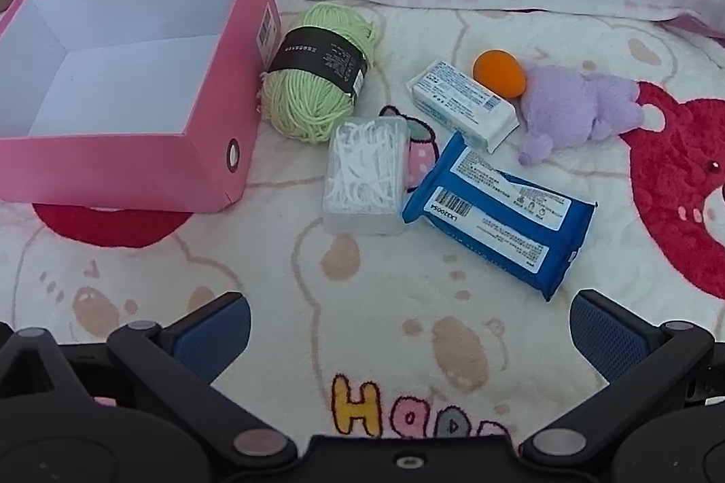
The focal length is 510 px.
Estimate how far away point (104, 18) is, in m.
0.415
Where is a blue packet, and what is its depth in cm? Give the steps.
Position in the image: (528, 228)
Endpoints: (428, 174), (575, 255)
Span in the image = √((575 − 428)² + (255 − 174)²) = 168 px
Physical span ≈ 11.4 cm
Distance = focal length × physical span / span in the image = 510 × 11.4 / 168 = 34.6 cm
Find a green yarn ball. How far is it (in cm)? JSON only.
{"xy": [305, 106], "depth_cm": 35.0}
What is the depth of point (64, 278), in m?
0.325
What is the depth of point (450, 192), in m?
0.336
